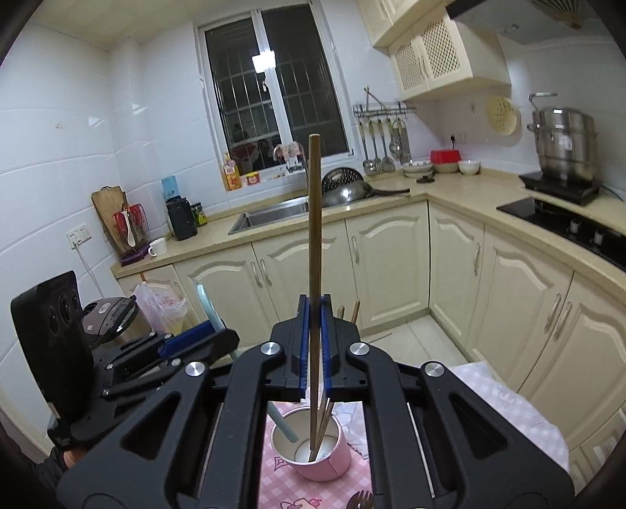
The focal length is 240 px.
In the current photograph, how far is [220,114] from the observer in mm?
1418

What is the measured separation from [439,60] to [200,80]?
1.47 m

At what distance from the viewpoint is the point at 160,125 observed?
4.109 ft

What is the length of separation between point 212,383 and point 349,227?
3.436ft

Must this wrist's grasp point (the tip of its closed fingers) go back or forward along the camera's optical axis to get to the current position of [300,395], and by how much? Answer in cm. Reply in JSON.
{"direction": "back", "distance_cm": 6.4}

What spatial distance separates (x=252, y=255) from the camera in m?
1.07

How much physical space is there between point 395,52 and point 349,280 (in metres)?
1.53

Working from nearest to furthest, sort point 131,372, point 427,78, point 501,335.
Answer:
point 131,372, point 501,335, point 427,78

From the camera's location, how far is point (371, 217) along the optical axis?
3.565 ft

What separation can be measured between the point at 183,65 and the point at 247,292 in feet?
5.17

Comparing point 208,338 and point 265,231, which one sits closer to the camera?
point 208,338

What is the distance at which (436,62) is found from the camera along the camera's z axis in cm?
89.7

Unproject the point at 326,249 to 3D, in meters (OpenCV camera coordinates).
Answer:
(0.053, 0.040, 1.110)

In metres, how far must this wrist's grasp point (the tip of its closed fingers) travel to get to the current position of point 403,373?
0.07

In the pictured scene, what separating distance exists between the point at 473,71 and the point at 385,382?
1.23 metres

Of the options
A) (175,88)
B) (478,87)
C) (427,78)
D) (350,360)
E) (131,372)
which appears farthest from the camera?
(175,88)

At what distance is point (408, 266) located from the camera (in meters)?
1.20

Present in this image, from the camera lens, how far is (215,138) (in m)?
1.42

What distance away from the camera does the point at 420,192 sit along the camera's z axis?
1090 millimetres

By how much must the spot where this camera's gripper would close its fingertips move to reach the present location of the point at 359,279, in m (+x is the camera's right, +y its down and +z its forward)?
(0.222, 0.157, 1.062)

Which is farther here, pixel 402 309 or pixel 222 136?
pixel 222 136

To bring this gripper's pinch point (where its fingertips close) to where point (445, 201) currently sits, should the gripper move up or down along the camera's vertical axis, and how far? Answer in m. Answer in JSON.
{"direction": "up", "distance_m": 0.207}

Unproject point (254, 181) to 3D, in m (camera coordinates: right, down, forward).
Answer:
(-0.404, -0.402, 1.554)

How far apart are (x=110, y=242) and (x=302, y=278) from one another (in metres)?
1.12

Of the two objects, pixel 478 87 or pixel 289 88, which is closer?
pixel 478 87

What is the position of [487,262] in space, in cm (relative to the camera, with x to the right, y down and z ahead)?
(63.8, 7.8, 72.7)

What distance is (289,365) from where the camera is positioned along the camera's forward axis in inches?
2.84
